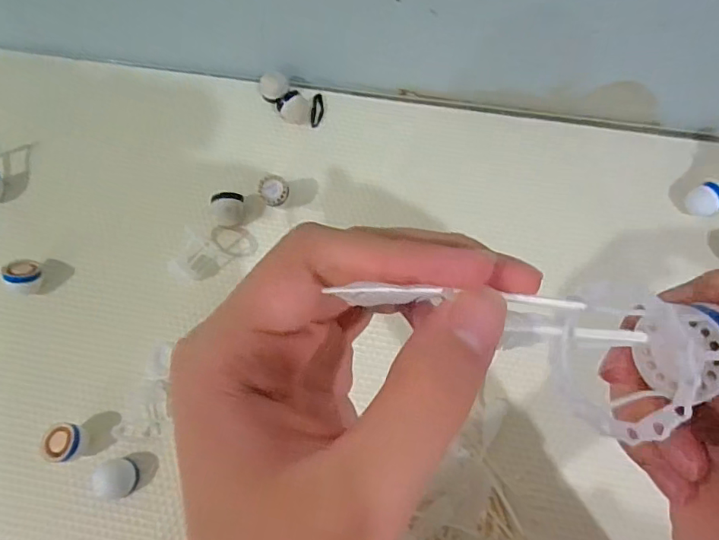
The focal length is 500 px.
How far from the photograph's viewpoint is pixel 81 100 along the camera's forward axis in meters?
0.459

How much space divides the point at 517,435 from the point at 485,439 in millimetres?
26

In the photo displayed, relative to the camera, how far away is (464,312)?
0.411 feet

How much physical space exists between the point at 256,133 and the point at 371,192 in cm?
12.2

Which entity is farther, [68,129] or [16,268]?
[68,129]

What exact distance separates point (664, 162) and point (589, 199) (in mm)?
81

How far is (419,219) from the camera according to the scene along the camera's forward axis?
452 mm

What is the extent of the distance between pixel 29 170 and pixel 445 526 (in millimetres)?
464

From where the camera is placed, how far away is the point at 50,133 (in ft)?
1.528

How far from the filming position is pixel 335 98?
0.486 meters

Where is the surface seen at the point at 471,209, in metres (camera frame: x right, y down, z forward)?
(0.102, -0.055, 0.458)

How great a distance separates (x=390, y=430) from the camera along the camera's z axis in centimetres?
11.9

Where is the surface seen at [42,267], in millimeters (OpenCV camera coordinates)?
(-263, -2, 415)

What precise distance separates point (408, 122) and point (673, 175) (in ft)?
0.802

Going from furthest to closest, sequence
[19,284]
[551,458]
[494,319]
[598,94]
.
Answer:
[598,94], [19,284], [551,458], [494,319]

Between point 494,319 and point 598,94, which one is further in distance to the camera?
point 598,94

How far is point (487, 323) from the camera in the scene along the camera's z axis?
127mm

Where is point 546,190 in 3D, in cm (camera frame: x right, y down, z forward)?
(17.2, -7.3, 46.3)

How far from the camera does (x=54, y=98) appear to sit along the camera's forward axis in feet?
1.518

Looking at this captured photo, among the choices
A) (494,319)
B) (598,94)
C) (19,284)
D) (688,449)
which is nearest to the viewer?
(494,319)

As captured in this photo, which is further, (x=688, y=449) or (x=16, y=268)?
(x=16, y=268)

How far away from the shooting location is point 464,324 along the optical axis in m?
0.125

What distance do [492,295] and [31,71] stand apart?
1.674 feet
